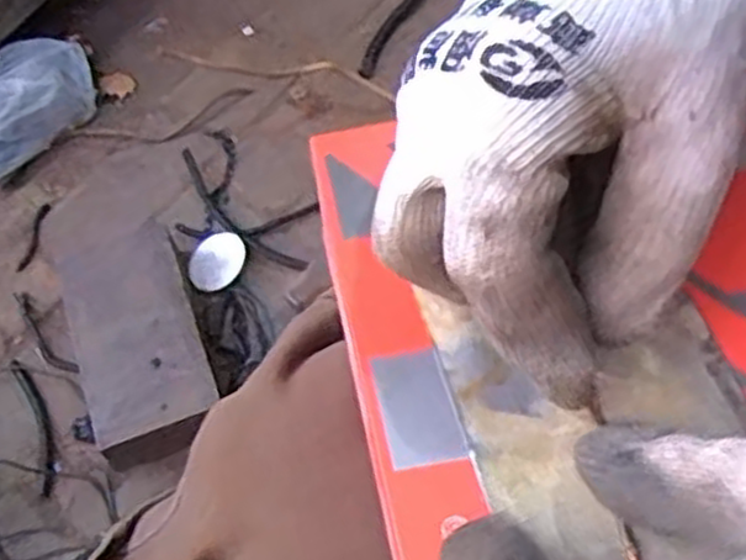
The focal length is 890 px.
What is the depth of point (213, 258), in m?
0.90
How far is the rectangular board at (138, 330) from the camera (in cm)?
85.6
